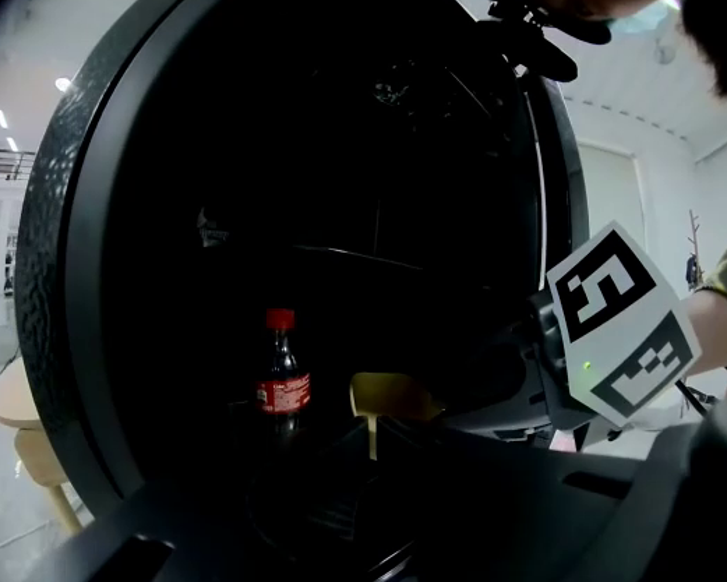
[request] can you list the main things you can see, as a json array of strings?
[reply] ["bottle with a red cap and red label", "yellow object", "black and white square markers", "person's arm", "large dark round-edged surface", "coat stand", "wooden furniture leg"]
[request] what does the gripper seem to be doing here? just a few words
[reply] reaching toward a bottle
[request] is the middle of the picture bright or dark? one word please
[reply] dark
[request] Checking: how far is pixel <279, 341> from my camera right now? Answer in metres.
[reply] It's roughly 0.181 m from the lens.
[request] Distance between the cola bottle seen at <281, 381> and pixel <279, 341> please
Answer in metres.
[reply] ~0.036 m
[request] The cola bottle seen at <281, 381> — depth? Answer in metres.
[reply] 0.165 m, roughly.
